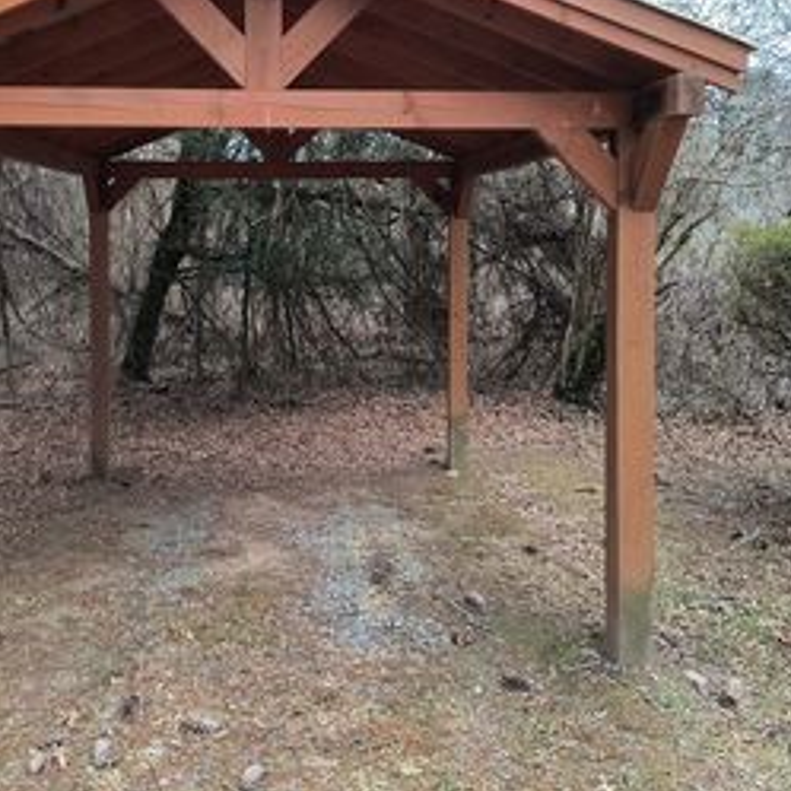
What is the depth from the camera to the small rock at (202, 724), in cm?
315.4
